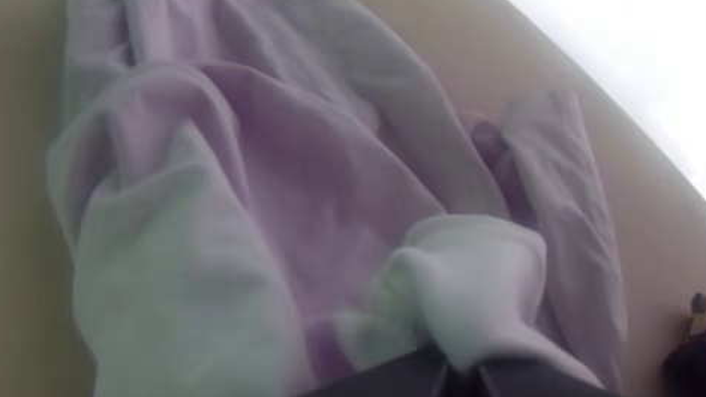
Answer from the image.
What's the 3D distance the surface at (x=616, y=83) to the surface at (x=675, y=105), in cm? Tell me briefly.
About 9.4 centimeters, straight-line.

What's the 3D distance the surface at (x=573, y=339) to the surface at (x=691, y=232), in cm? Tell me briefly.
About 20.7 centimeters, straight-line.

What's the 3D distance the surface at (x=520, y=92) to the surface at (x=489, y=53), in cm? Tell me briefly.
About 5.2 centimeters, straight-line.

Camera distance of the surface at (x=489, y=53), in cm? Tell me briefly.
Close to 46.5 centimeters.

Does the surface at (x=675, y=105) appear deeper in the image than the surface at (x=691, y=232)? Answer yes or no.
Yes

